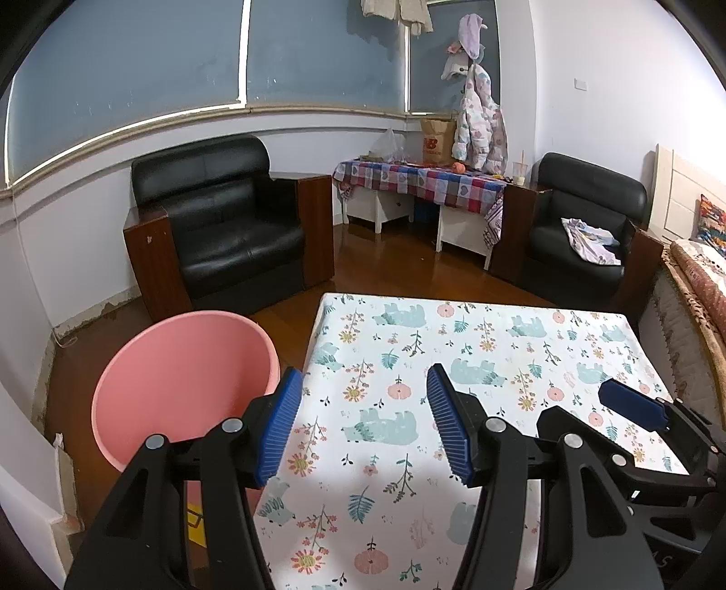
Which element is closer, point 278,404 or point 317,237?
point 278,404

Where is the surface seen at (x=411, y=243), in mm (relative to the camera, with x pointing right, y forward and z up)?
(328, 1895, 383)

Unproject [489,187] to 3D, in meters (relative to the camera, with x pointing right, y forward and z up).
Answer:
(0.668, 1.305, 0.599)

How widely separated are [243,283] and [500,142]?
5.897ft

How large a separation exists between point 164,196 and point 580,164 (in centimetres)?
241.9

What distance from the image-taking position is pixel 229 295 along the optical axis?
1.03 meters

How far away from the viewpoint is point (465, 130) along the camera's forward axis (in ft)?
4.74

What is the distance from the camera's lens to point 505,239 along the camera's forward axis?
132.8cm

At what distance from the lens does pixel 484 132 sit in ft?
4.68

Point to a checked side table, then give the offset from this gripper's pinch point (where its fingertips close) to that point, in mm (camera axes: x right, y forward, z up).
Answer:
(418, 182), offset (333, 1474, 759)

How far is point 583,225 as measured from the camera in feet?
3.67

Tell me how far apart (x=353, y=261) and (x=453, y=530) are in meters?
1.57

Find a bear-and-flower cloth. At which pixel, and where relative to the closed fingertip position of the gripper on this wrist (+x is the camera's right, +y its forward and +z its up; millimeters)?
(499, 345), offset (169, 186, -23)

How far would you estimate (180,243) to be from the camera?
1003 mm

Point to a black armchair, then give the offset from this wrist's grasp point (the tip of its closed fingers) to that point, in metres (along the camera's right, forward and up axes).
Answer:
(223, 213), offset (-0.718, 1.116, 0.468)

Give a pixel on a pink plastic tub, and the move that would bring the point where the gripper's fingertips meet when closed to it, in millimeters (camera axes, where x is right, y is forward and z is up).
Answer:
(182, 363), offset (-243, 179, -51)

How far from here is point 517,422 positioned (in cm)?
22.4

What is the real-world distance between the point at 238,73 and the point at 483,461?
6.345 feet

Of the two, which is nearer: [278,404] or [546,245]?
[278,404]

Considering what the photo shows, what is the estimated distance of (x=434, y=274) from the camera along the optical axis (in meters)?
1.52

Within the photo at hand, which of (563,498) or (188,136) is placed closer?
(563,498)
